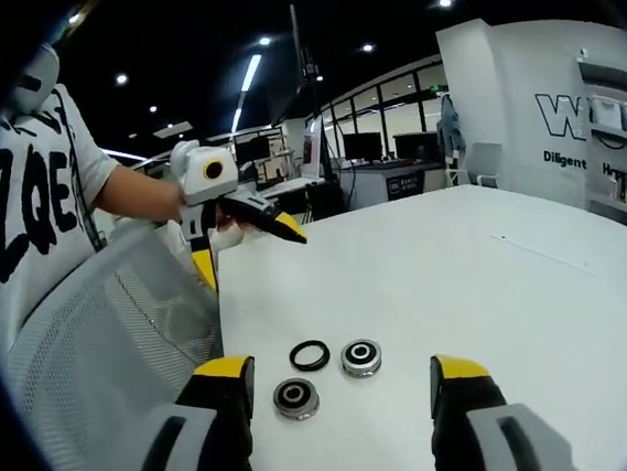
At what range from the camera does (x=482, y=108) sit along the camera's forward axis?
5.287 feet

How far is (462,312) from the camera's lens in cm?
24.7

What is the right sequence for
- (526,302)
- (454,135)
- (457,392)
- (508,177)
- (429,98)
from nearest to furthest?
(457,392), (526,302), (508,177), (454,135), (429,98)

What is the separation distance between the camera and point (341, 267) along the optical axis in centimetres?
43.2

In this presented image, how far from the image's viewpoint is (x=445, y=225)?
21.24 inches

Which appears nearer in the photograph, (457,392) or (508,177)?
(457,392)

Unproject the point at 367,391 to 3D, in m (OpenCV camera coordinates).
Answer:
(0.049, 0.148, 0.183)

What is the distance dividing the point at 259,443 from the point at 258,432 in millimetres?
12

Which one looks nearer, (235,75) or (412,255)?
(412,255)

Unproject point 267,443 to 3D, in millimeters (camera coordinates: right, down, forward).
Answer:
(-46, 181, 141)

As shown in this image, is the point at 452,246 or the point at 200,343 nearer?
the point at 200,343

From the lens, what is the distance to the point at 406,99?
3.265 metres

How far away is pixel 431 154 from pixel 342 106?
3.075 m

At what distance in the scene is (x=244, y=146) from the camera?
3381mm

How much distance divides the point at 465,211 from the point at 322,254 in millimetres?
483

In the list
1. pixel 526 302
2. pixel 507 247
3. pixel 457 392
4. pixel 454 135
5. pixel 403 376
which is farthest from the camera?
pixel 454 135

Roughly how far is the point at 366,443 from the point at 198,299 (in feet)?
1.079

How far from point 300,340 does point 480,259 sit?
0.347 metres

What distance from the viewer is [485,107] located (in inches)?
61.85

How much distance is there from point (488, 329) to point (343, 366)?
0.181 meters

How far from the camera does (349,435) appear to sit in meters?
0.141

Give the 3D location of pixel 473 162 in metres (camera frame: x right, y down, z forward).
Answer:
(1.604, -0.775, 1.897)

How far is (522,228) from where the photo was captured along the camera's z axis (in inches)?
16.76
